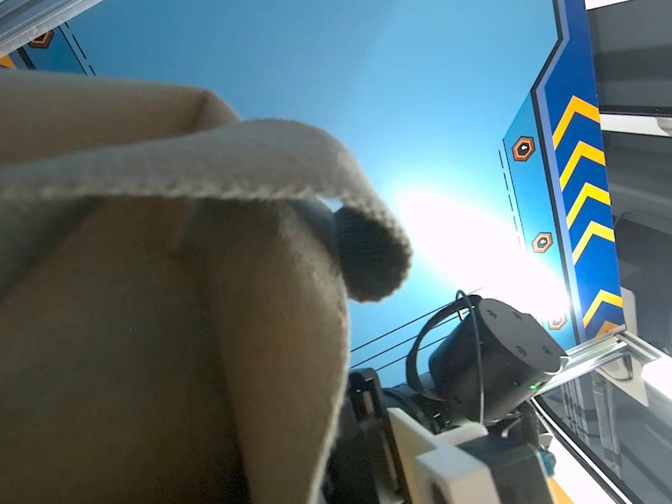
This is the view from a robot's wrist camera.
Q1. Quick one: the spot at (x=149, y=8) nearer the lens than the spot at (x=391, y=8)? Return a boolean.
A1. True

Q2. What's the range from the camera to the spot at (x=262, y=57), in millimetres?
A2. 577 millimetres

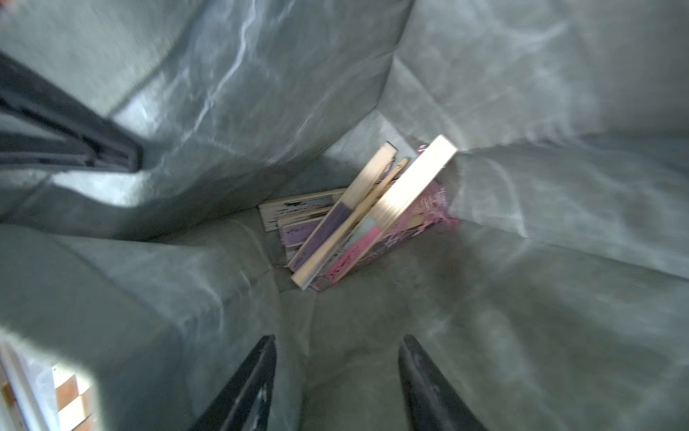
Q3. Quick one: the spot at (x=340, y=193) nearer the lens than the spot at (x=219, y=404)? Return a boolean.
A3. False

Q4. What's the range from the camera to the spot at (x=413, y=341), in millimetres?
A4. 89 millimetres

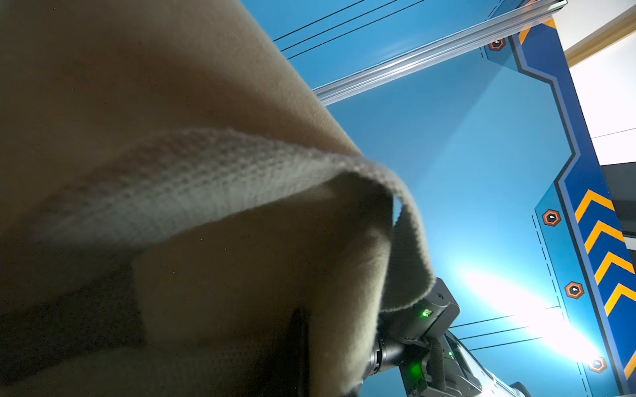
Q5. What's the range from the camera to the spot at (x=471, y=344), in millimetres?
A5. 661 millimetres

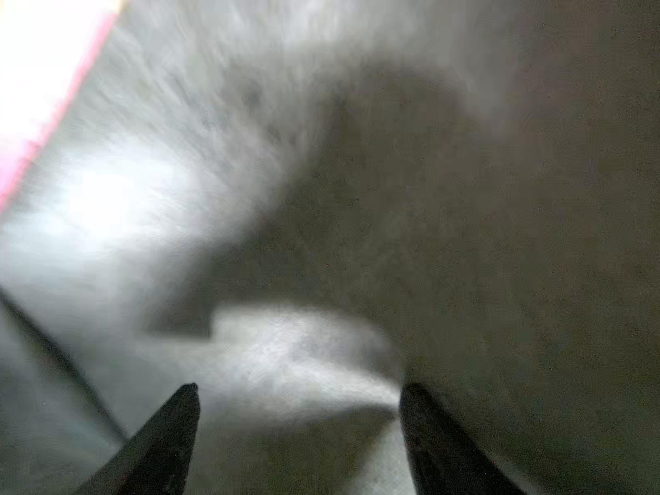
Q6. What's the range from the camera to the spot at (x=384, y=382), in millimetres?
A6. 101 millimetres

